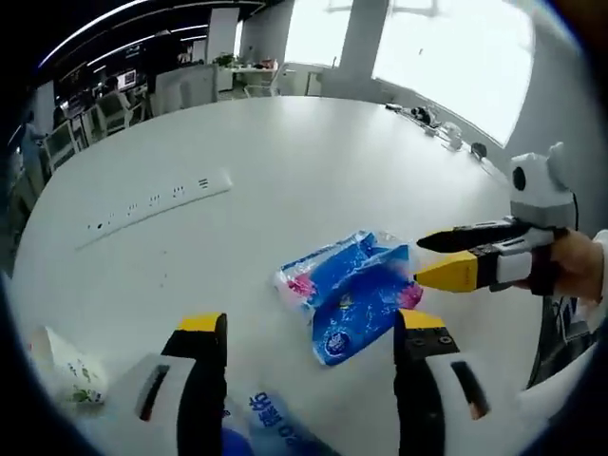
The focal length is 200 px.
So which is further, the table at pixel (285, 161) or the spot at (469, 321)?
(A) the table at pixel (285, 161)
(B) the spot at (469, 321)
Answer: (A)
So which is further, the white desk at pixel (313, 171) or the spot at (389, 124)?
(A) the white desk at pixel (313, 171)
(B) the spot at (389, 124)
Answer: (B)
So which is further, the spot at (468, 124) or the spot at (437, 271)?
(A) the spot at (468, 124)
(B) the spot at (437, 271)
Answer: (A)
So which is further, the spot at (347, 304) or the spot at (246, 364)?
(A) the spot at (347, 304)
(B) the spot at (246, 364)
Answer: (A)
